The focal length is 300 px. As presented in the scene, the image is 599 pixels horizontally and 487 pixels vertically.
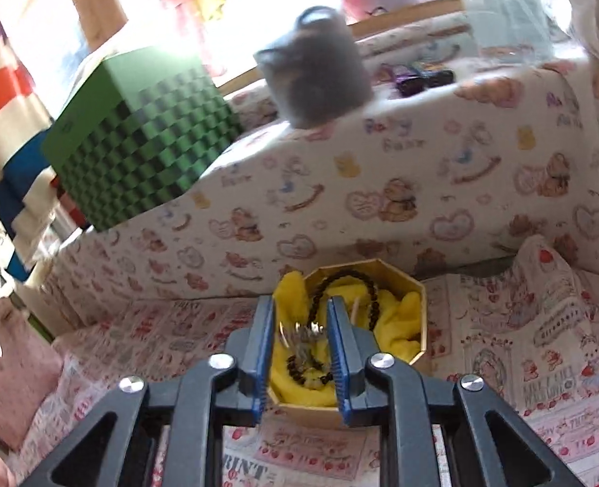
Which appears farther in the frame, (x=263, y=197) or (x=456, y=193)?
(x=263, y=197)

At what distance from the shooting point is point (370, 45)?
0.23m

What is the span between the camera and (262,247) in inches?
10.69

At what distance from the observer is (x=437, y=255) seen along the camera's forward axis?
0.23 meters

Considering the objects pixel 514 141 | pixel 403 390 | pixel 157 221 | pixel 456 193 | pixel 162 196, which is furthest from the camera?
pixel 157 221

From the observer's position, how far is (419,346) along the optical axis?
0.17 meters

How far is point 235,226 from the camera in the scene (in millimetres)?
262

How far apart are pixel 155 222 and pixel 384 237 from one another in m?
0.23

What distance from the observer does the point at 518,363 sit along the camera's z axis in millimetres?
139

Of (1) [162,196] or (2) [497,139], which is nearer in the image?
(2) [497,139]

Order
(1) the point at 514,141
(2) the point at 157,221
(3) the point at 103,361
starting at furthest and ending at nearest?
1. (3) the point at 103,361
2. (2) the point at 157,221
3. (1) the point at 514,141

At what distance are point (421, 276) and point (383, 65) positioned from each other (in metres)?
0.20

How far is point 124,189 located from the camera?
0.23 metres

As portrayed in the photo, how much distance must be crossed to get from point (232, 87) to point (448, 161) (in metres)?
0.27

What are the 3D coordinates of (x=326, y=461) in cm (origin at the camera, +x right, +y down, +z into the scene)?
(1.6, 13.5, 14.7)

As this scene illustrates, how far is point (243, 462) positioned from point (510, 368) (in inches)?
7.33

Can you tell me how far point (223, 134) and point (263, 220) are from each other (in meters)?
0.11

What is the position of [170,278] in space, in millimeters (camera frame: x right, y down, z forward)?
(-164, 46, 352)

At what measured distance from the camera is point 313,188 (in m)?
0.22

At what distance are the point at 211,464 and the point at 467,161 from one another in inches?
8.12

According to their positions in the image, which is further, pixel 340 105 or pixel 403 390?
pixel 340 105

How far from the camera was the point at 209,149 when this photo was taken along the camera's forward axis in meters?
0.26

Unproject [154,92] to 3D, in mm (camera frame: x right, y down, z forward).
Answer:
(-119, -122, 200)
